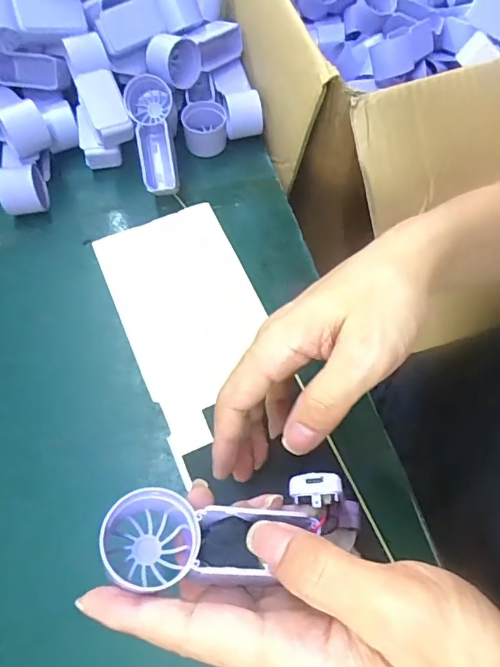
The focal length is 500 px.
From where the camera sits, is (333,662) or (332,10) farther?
(332,10)

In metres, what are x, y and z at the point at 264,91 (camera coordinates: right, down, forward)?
(0.014, -0.221, 0.455)

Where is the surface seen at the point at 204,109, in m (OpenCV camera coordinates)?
(-0.041, -0.206, 0.456)

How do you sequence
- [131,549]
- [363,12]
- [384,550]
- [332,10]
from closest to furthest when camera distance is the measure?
1. [131,549]
2. [384,550]
3. [363,12]
4. [332,10]

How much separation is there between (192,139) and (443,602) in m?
0.41

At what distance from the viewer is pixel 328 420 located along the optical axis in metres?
0.24

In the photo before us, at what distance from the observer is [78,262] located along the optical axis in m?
0.42

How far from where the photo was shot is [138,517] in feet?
0.76

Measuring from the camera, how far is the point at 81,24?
0.43 metres

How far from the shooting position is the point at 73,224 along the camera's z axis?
1.430 ft

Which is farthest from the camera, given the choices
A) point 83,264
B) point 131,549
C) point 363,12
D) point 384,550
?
point 363,12

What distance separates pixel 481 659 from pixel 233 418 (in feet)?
0.48

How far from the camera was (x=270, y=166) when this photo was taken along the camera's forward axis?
18.19 inches

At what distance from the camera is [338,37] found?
588 millimetres

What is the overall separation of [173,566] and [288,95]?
36.9 centimetres

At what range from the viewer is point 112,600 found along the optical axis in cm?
19.4

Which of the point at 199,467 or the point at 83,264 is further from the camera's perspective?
the point at 83,264

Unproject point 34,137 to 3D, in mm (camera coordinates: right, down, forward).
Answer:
(-178, -162, 410)

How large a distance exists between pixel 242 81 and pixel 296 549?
42.0 cm

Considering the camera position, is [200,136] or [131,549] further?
[200,136]

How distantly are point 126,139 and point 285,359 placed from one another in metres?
0.29

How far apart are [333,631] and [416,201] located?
0.30 metres

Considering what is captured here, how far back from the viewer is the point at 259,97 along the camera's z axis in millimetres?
454
